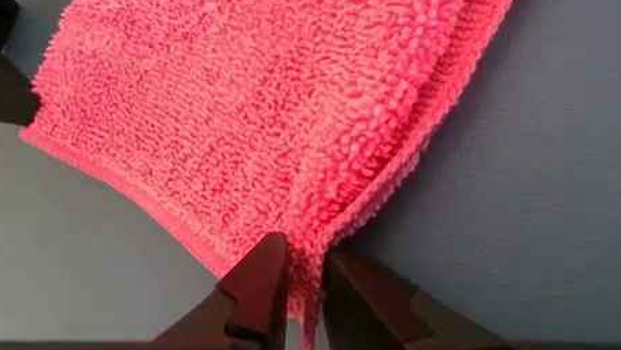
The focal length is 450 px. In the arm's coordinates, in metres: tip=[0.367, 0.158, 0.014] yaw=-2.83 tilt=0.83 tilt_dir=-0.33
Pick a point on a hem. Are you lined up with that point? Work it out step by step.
Hem: at (305, 319)
Where the gripper would land, going straight down: (300, 252)
Gap right in the picture ≈ 0.002 m
Gap up in the picture ≈ -0.015 m
Picture right, in the arm's axes = (cos(yaw), sin(yaw)) = (cos(-2.83), sin(-2.83)) = (-0.952, -0.307)
Picture up, in the arm's axes = (-sin(yaw), cos(yaw)) = (0.307, -0.952)
Move = gap right × picture right + gap up × picture up = 0.002 × (-0.952, -0.307) + (-0.015) × (0.307, -0.952) = (-0.007, 0.014) m
Goal = tip + move = (0.367, 0.158) + (-0.007, 0.014) = (0.360, 0.172) m
Length of the move = √((-0.007)² + 0.014²) = 0.016 m
Lined up (within 0.02 m)? 0.016 < 0.02, so yes
